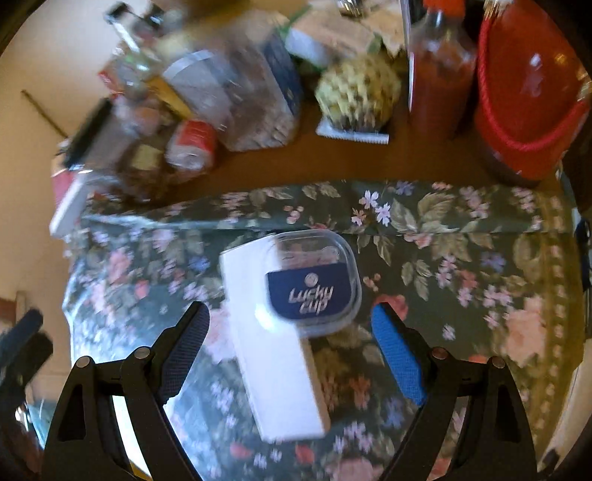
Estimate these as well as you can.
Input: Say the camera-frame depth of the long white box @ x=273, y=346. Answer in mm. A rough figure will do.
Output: about 144 mm
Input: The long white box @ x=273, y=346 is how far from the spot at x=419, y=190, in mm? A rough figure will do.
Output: about 155 mm
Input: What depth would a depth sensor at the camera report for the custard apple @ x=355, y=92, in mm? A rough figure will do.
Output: about 154 mm
